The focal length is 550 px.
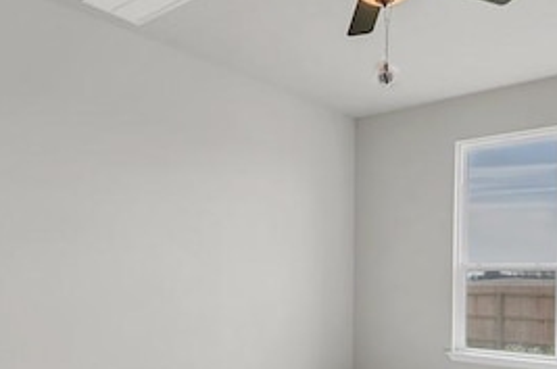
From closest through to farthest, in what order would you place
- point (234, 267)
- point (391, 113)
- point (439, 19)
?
1. point (439, 19)
2. point (234, 267)
3. point (391, 113)

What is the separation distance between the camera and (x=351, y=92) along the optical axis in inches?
180

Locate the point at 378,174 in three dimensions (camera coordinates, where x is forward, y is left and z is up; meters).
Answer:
(4.98, -0.92, 0.07)

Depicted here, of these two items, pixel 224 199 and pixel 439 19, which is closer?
pixel 439 19

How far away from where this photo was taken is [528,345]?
12.8 feet

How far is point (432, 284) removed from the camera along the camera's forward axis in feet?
14.6

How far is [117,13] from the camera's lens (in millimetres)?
3458

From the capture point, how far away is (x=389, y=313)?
4.69 m

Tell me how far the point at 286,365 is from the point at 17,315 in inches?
81.4

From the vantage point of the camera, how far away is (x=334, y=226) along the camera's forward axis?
16.0ft

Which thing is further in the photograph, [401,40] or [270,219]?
[270,219]

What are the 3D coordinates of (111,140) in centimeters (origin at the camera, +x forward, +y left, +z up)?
(351, 96, 22)

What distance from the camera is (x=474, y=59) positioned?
3.76 meters

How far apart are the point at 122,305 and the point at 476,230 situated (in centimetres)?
276

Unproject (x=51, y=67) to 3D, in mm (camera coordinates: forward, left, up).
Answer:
(3335, 1197, 585)

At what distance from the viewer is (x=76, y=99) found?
11.2ft

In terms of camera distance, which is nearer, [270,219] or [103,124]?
[103,124]

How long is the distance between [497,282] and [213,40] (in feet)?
8.89

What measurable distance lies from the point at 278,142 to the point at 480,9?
6.19 feet

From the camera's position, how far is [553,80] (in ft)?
13.2

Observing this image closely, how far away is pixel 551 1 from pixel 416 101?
176cm

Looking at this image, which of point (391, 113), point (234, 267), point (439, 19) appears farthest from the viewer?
point (391, 113)

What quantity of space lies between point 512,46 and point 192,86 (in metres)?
2.08
